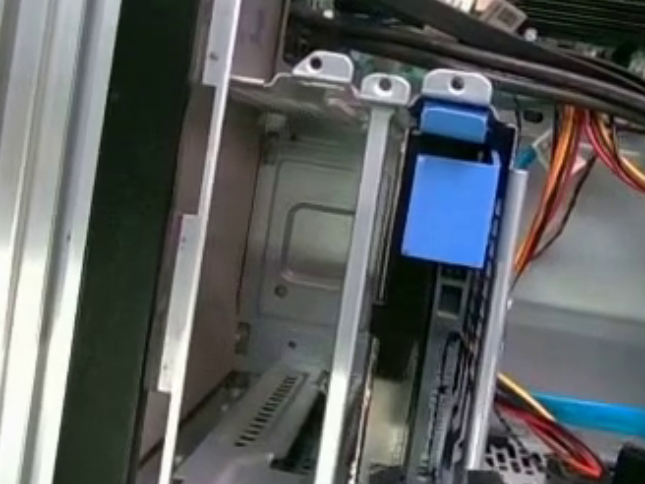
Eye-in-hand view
Depth estimate for the surface at (577, 331), please. Report lengths in inches. Roughly is fine.
roughly 14 inches
Depth reading at the disk at (443, 215)? Report lengths in inches. Roughly is fine.
roughly 8 inches
Between the surface at (211, 416) and the surface at (138, 353), which is at greater depth?
the surface at (211, 416)
Distance of the surface at (146, 93) from camera < 4 inches? Answer yes or no.
no
How far does the camera sit from the surface at (203, 117)? Report lengths in inches. Roughly is fine.
roughly 7 inches
If I'm looking through this camera, how far away is the surface at (529, 105)? Report lengths in inches. Roughly is fine.
roughly 13 inches
What's the depth to the surface at (553, 317)? Report lengths in inches. Roughly is fine.
roughly 14 inches
If you measured straight from the surface at (211, 416) to the disk at (443, 215) with a ruler, what would you get? Report lengths in inches. Roughly is fine.
roughly 5 inches
